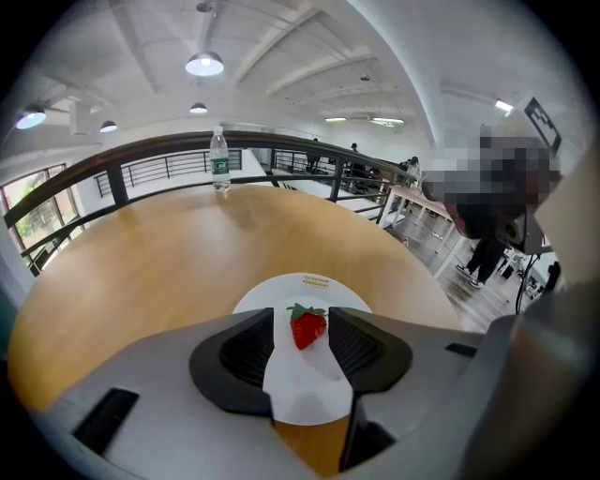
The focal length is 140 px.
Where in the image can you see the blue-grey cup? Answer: No blue-grey cup in this image
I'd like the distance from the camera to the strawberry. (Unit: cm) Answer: 12.5 centimeters
